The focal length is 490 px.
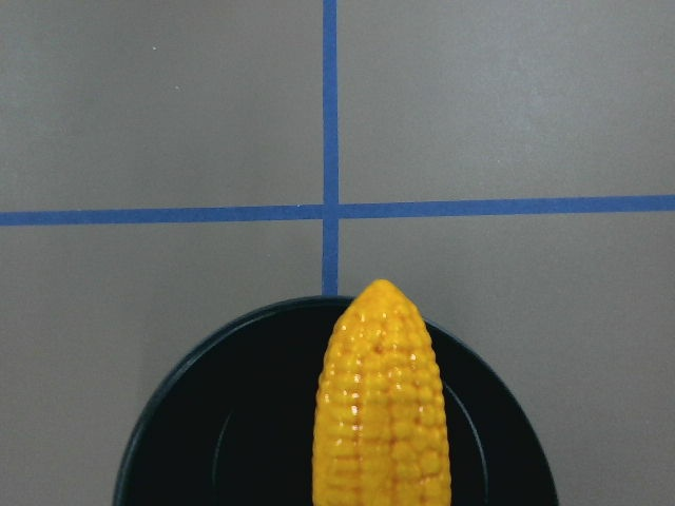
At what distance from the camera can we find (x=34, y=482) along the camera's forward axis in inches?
11.27

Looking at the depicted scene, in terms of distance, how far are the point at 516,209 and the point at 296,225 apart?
137 millimetres

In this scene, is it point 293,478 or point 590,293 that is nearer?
point 293,478

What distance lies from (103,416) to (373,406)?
0.198m

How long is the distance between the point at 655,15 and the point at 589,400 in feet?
0.848

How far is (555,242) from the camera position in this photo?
0.293m

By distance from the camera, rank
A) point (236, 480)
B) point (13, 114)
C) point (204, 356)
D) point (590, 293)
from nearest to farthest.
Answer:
point (204, 356) → point (236, 480) → point (590, 293) → point (13, 114)

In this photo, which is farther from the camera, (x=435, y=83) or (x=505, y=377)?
(x=435, y=83)

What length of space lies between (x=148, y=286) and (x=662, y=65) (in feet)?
1.189

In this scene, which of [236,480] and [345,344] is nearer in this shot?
[345,344]

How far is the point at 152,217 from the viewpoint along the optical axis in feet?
1.060

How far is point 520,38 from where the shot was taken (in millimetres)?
330

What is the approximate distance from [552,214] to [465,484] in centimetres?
16.4

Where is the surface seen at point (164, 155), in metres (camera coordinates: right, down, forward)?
(-0.119, -0.066, 0.334)

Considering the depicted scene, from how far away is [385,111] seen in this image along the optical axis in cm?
32.6

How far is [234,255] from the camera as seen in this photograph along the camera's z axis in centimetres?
31.1

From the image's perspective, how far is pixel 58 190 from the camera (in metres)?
0.335

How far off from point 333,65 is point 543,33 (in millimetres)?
144

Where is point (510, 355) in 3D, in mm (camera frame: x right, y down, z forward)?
(99, 60, 279)

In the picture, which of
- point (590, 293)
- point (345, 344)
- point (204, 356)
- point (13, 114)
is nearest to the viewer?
point (345, 344)

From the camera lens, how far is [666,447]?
259mm

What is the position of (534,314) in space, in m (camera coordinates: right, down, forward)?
(0.114, 0.037, 0.284)

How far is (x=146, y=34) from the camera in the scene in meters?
0.362
